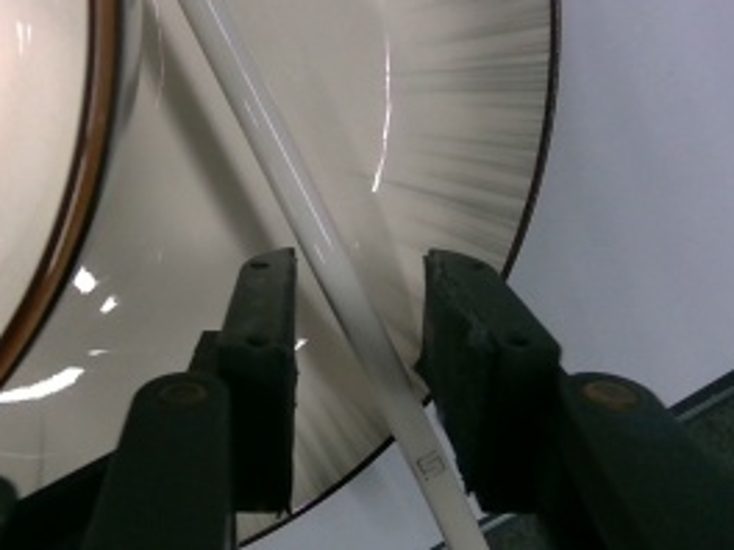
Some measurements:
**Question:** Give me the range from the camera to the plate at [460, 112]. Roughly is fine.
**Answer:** around 11cm

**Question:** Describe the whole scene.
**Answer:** A robot gripper's two dark jaws are positioned on either side of a slender, pale stick. The stick lies across a glossy cream dish with a dark rim, and part of another brown-rimmed dish shows at the left. A pale, plain surface is visible beneath them.

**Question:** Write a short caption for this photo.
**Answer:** Gripper reaching for a pale stick on dishware

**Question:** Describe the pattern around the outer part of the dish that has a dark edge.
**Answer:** It has soft grey streaks running toward its dark edge.

